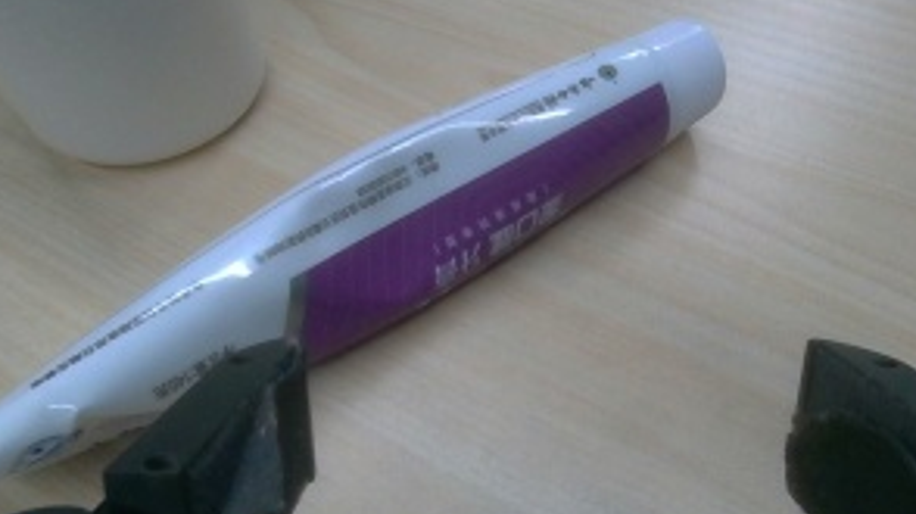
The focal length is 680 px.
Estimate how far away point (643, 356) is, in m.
0.154
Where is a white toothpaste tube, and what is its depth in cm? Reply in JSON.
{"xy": [403, 219], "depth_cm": 14.6}
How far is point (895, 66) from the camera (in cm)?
20.7
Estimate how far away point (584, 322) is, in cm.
16.0
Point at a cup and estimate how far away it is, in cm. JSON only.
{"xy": [110, 38], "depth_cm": 16.1}
